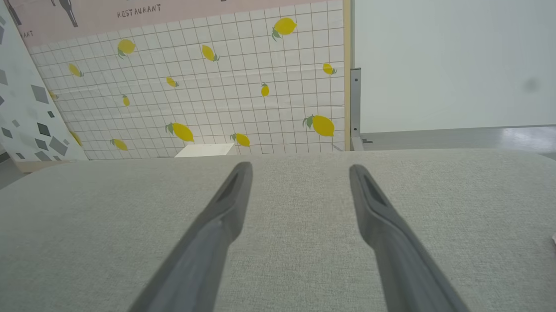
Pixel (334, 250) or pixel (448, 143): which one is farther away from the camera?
pixel (448, 143)
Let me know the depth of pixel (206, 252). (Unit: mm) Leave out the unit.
73
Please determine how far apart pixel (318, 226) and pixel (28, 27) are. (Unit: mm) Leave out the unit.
1338
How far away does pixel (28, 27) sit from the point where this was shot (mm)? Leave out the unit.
937
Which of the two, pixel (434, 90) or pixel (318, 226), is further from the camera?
pixel (434, 90)
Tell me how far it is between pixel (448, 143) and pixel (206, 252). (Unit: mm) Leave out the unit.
1236
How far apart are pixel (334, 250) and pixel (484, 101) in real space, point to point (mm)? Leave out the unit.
1068
